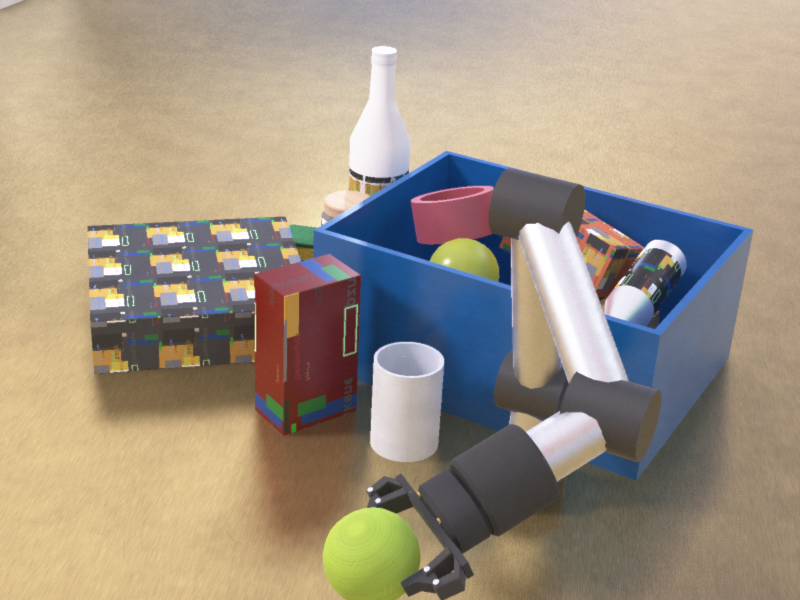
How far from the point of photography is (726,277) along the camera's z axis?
4.607 feet

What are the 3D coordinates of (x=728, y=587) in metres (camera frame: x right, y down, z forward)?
(0.299, 0.261, 1.164)

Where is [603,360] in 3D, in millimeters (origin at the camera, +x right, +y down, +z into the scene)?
(160, 48, 1008)

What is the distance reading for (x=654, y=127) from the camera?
88.46 inches

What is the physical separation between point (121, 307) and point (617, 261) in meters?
0.56

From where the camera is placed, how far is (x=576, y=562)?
118.5 centimetres

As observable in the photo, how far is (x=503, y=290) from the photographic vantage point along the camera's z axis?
4.263ft

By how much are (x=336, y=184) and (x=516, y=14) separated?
1083 millimetres

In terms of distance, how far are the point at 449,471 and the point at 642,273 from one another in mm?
467

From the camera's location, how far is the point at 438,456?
1.33m

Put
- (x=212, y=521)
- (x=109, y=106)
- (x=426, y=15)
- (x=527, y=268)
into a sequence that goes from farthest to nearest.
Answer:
(x=426, y=15) → (x=109, y=106) → (x=212, y=521) → (x=527, y=268)

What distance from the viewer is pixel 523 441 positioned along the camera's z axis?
0.97 m

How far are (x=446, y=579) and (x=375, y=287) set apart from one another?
1.666ft

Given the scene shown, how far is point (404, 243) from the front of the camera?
1.58m

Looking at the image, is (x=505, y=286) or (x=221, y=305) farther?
(x=221, y=305)

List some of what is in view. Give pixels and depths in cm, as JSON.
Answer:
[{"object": "box", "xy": [306, 342], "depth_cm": 131.0}]

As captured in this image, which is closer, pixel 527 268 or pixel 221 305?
pixel 527 268

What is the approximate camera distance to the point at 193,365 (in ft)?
4.79
